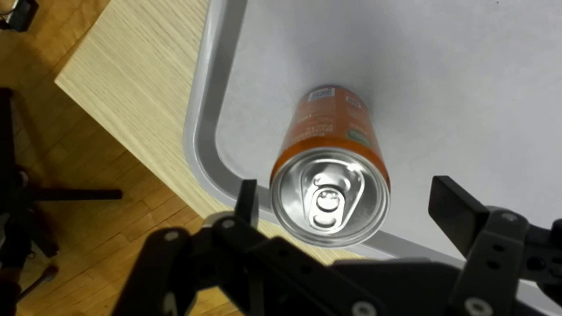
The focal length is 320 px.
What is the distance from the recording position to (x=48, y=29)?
989 mm

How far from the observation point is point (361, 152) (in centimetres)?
13.8

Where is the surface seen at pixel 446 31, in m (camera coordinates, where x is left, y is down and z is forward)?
(-0.102, -0.079, 0.202)

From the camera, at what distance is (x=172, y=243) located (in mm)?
104

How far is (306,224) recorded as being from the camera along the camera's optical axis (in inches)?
5.91

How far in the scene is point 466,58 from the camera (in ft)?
0.676

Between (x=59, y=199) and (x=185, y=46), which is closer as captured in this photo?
(x=185, y=46)

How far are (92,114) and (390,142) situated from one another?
242 mm

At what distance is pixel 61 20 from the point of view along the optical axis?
0.971 meters

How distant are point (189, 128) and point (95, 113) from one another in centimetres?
8.7

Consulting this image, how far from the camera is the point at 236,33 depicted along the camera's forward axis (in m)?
0.218

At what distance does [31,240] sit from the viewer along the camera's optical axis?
132.2 cm

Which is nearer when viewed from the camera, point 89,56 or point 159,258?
point 159,258

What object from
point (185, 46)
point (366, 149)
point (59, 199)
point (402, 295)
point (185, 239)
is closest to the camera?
point (402, 295)

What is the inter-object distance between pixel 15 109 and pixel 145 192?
0.527m

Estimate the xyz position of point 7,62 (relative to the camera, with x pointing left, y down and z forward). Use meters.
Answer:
(0.904, -0.314, 1.056)

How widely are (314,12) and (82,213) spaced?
141.4 centimetres

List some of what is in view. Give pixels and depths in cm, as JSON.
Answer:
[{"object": "grey tray", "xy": [460, 101], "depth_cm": 21.7}, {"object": "orange can", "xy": [329, 197], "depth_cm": 14.2}]
